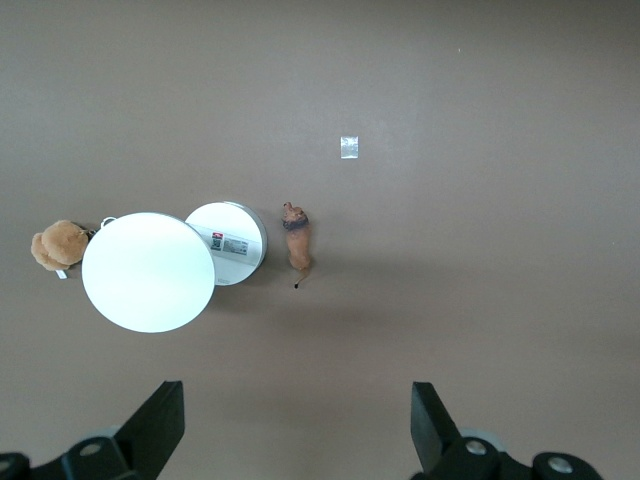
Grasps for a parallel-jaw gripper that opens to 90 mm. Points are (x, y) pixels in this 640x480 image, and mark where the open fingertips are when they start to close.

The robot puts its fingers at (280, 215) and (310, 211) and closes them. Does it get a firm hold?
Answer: Yes

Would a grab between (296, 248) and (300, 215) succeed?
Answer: No

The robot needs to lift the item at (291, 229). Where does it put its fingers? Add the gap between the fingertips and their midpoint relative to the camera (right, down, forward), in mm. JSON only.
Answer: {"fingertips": [[281, 238], [317, 234]], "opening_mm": 52, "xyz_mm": [-34, -12, 554]}

